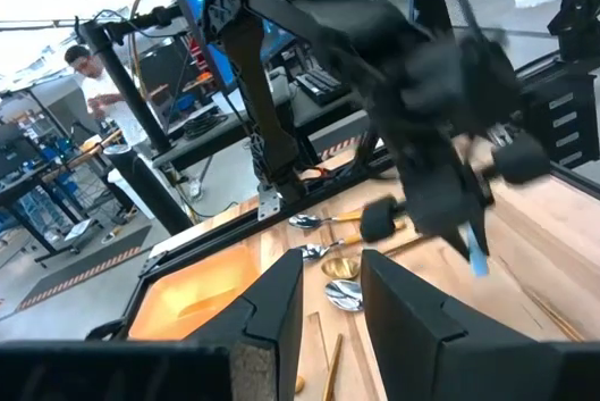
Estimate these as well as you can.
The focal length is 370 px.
Work out how far left or right the spoon at column 345, row 297 is from the claw.
A) right by 1.9 in
B) left by 1.9 in

A

How far in front of the end effector tip, along its axis, is the spoon at column 345, row 297?
A) 5.4 in
B) 11.8 in

B

